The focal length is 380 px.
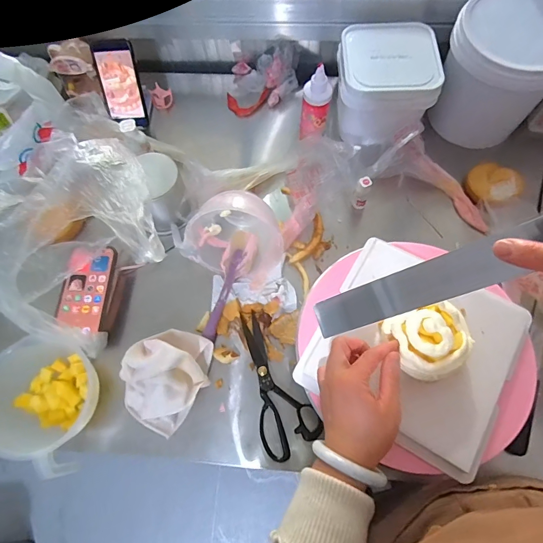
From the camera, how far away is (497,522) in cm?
32.1

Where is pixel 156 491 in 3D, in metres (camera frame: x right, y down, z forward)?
(-0.356, 0.683, 1.188)

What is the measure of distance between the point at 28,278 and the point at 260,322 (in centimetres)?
36.5

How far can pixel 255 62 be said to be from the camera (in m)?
0.847

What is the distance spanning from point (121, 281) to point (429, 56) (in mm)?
669

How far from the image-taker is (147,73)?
0.878m

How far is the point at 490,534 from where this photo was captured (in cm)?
30.8

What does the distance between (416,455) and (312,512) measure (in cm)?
16.3

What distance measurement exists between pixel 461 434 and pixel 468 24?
24.37 inches

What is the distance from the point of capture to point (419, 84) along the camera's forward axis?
644 millimetres

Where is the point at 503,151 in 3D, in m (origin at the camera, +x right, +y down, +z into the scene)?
(0.481, -0.249, 0.795)

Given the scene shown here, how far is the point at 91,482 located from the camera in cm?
115.7

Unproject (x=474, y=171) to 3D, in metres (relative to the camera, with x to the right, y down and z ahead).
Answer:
(0.378, -0.186, 0.713)

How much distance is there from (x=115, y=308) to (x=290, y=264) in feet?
1.019

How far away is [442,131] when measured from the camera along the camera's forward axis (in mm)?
761

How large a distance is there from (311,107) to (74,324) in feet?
1.771

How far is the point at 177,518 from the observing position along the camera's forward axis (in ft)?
3.885

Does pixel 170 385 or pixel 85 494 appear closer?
pixel 170 385

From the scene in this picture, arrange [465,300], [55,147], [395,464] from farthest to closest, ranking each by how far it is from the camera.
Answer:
[55,147], [465,300], [395,464]

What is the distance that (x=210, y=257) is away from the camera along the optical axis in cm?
66.1

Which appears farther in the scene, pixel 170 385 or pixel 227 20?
pixel 227 20

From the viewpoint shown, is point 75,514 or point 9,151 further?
point 75,514

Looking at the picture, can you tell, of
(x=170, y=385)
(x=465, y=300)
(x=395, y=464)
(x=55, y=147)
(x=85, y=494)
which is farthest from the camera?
(x=85, y=494)
